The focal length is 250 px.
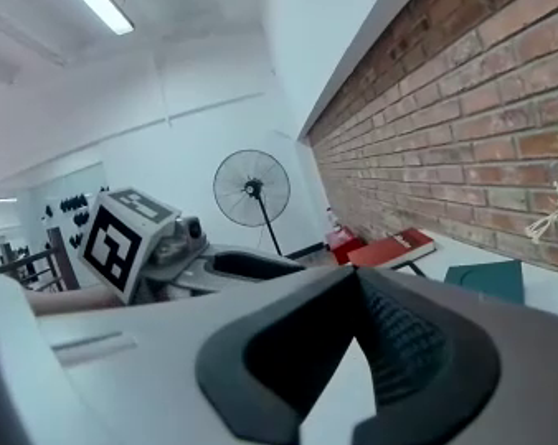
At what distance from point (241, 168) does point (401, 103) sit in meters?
2.214

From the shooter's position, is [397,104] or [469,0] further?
[397,104]

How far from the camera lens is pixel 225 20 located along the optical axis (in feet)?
8.219

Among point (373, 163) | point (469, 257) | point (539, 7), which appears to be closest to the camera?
point (539, 7)

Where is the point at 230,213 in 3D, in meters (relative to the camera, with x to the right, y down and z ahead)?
(-0.527, -0.089, 2.836)

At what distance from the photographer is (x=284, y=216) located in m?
3.154

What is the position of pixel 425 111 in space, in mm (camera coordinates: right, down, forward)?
(399, -299, 560)

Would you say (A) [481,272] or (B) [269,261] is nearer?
(B) [269,261]

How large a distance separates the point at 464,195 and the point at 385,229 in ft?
2.511

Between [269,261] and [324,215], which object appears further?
[324,215]

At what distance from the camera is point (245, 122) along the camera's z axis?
2907 mm

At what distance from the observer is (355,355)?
1.553ft

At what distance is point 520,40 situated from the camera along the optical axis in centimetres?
20.2

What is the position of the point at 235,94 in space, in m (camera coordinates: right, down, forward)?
(-0.601, -1.497, 2.832)

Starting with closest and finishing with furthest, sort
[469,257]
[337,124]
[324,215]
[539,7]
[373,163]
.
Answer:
[539,7]
[469,257]
[373,163]
[337,124]
[324,215]

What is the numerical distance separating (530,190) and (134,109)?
374.4 centimetres

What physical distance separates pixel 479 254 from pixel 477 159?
271 millimetres

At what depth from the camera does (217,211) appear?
3.167 m

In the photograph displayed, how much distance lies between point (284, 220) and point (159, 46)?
9.024 ft

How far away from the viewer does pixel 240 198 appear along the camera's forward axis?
2779 millimetres

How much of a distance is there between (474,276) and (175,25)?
140.59 inches

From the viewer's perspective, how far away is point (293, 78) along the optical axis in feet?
5.465

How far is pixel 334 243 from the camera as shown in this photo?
1813 millimetres
